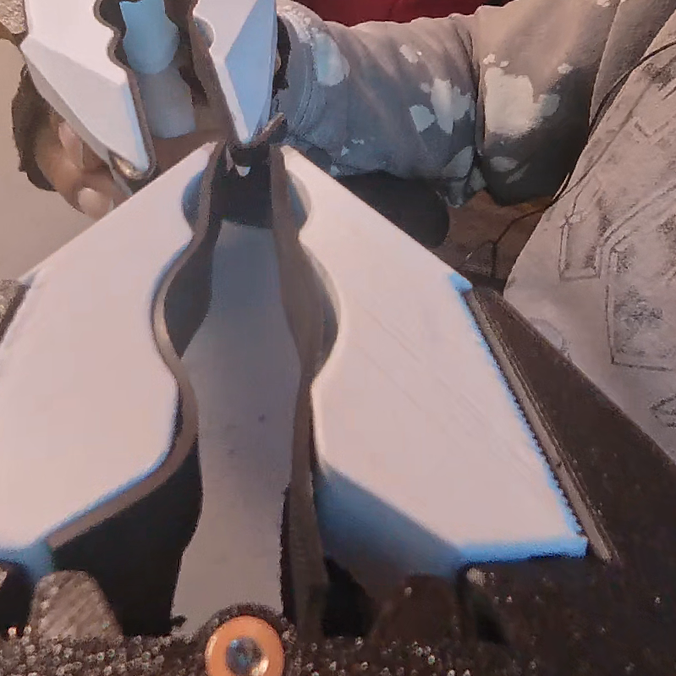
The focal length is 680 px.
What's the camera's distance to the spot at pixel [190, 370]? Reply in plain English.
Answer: The camera sees the spot at pixel [190, 370] at a depth of 10.3 in.
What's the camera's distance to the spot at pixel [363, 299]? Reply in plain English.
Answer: The camera sees the spot at pixel [363, 299] at a depth of 3.7 in.
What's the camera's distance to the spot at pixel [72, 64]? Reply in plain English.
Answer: The camera sees the spot at pixel [72, 64] at a depth of 6.0 in.
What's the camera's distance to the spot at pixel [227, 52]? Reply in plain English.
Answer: The camera sees the spot at pixel [227, 52] at a depth of 6.1 in.
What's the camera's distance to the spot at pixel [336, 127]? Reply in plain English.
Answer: The camera sees the spot at pixel [336, 127] at a depth of 14.6 in.
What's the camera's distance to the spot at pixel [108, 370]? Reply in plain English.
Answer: The camera sees the spot at pixel [108, 370] at a depth of 3.2 in.
